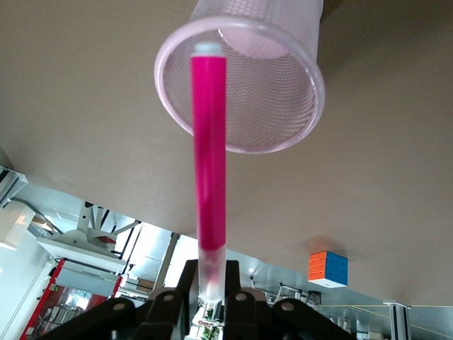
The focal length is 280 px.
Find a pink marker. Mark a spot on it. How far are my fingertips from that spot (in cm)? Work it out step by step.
Where the fingertips would meet: pixel (211, 276), depth ~ 16.4 cm
Pink marker: pixel (209, 152), depth ~ 10.1 cm
Forward = object depth - fingertip depth = 10.1 - 16.4 = -6.3 cm
Right of the fingertips ~ 0.3 cm
Down from the fingertips ~ -7.0 cm
Distance = sqrt(forward**2 + right**2 + down**2) = sqrt((-6.3)**2 + 0.3**2 + (-7.0)**2) = 9.4 cm
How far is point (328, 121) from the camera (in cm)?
27.0
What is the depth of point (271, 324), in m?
0.107
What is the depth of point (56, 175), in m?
0.547
